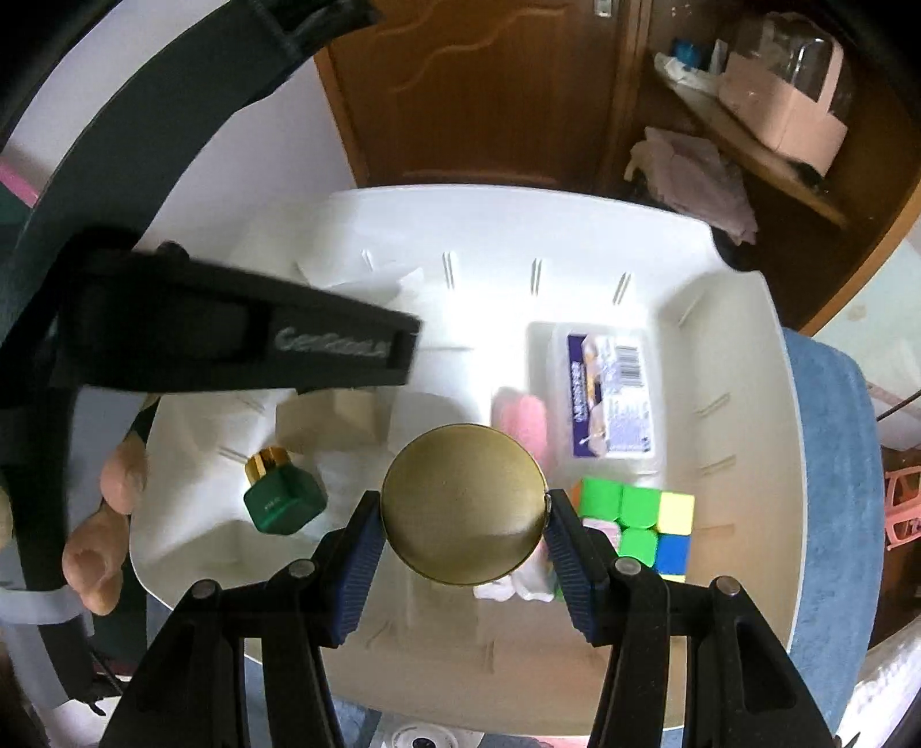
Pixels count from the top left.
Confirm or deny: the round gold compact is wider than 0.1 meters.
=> no
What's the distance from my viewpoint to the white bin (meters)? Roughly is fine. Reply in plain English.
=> The camera depth at the white bin is 0.21 meters.
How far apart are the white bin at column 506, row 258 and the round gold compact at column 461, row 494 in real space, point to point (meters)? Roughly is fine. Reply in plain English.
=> The straight-line distance between the white bin at column 506, row 258 and the round gold compact at column 461, row 494 is 0.16 meters.
